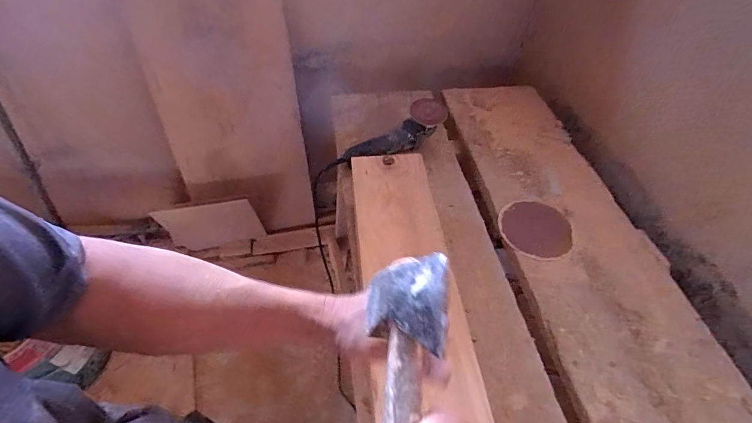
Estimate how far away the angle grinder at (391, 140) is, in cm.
101.1
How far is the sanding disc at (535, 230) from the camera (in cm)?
86.3
